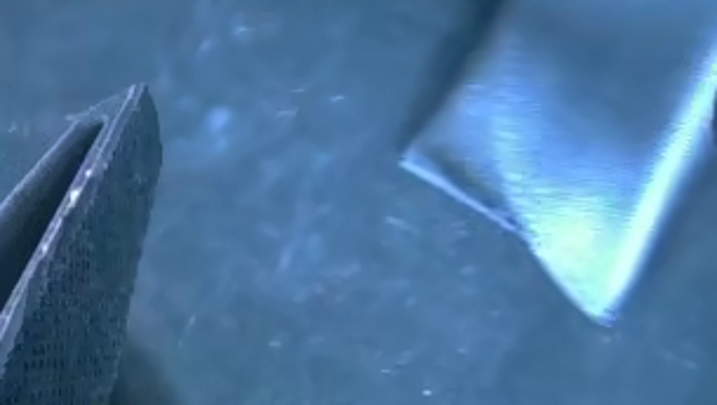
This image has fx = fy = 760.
**Question:** Pixel (400, 344) or the black pouch located at (650, 60), farther from camera? Format: JSON
**Answer:** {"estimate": "pixel (400, 344)"}

**Question:** Give the depth of pixel (628, 302) relative to the camera. Report lengths in cm. Format: JSON
**Answer:** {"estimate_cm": 22.8}

**Question:** What is the depth value of pixel (393, 45) in cm? Format: JSON
**Answer:** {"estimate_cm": 21.9}

**Question:** Given 10cm, is pixel (353, 198) nearer the camera than that? Format: JSON
**Answer:** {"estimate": false}

**Question:** Is the separation between pixel (407, 104) and the camera under 10cm? Format: JSON
**Answer:** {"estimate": false}

**Question:** What's the z-distance of pixel (405, 347) from the camera in cm? Format: JSON
**Answer:** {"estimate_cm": 24.8}

